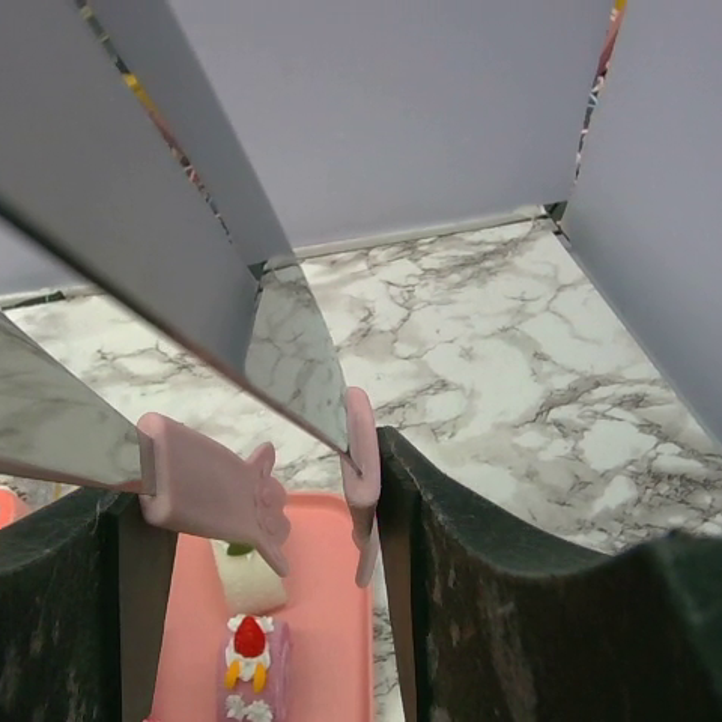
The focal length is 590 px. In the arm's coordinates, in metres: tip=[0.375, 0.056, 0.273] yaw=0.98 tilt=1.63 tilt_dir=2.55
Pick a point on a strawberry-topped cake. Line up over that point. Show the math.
Strawberry-topped cake: pixel (250, 662)
Where the gripper would land: (335, 706)
Offset right in the image ≈ -0.042 m
Offset up in the image ≈ 0.010 m
Image right, in the arm's axes = (cos(yaw), sin(yaw)) = (cos(0.98), sin(0.98)) = (0.557, 0.830)
Image up, in the arm's axes = (-sin(yaw), cos(yaw)) = (-0.830, 0.557)
Move = offset right × image right + offset up × image up = -0.042 × (0.557, 0.830) + 0.010 × (-0.830, 0.557) = (-0.032, -0.029) m
Goal = tip + move = (0.375, 0.056) + (-0.032, -0.029) = (0.343, 0.027) m
Length of the move = √((-0.032)² + (-0.029)²) = 0.043 m
Lined up before the move (within 0.02 m)? 0.043 ≥ 0.02, so no
